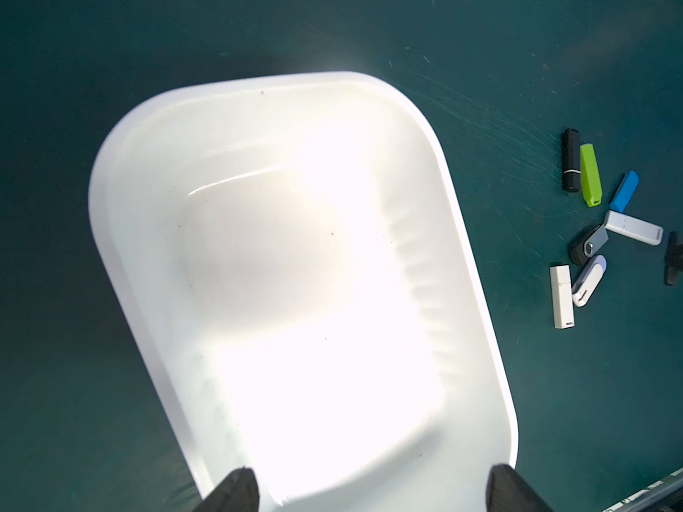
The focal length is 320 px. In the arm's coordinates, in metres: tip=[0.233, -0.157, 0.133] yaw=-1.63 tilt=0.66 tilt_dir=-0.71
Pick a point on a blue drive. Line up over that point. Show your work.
Blue drive: pixel (627, 187)
Spot straight below the gripper: (296, 370)
Error right in the image ≈ 0.353 m
Error up in the image ≈ 0.149 m
Image right, in the arm's axes = (cos(yaw), sin(yaw)) = (cos(-1.63), sin(-1.63)) = (-0.059, -0.998)
Image up, in the arm's axes = (-sin(yaw), cos(yaw)) = (0.998, -0.059)
Move = error right × image right + error up × image up = 0.353 × (-0.059, -0.998) + 0.149 × (0.998, -0.059) = (0.128, -0.361) m
New position = tip + move = (0.233, -0.157) + (0.128, -0.361) = (0.361, -0.518) m
Distance to move = √(0.128² + (-0.361)²) = 0.383 m
Lined up before moving (within 0.02 m)? 0.383 ≥ 0.02, so no
